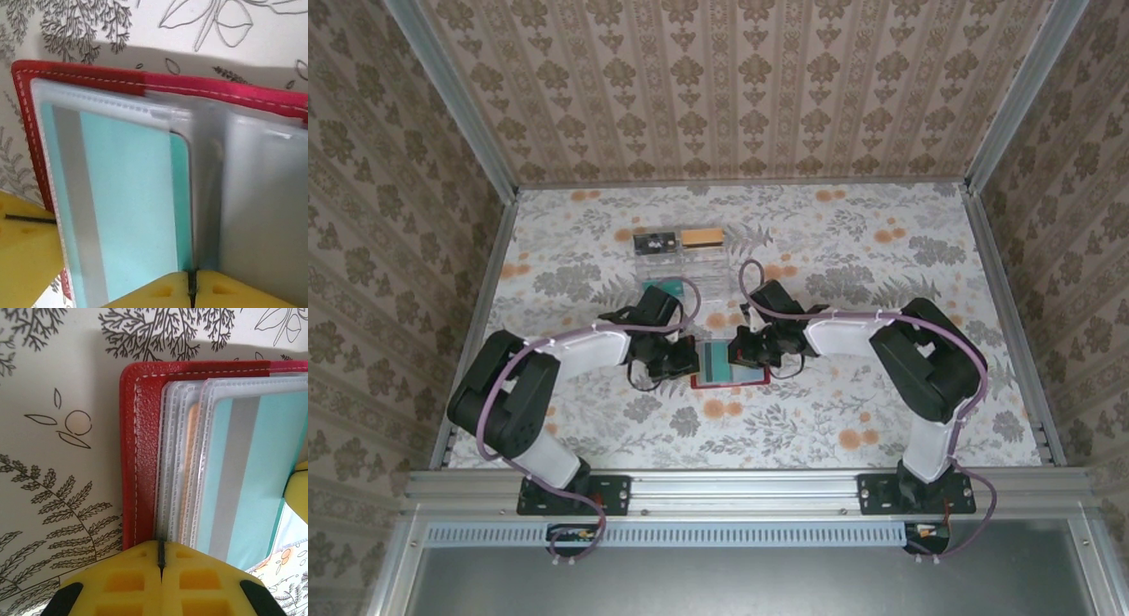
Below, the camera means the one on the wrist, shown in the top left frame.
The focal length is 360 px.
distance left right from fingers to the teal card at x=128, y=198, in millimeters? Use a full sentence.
To line the gripper up with the teal card at x=128, y=198, it needs to move 17 millimeters to the left.
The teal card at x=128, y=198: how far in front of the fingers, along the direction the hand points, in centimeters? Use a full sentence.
Along the gripper's pointing direction, the teal card at x=128, y=198 lies ahead of the fingertips by 1.4 centimeters.
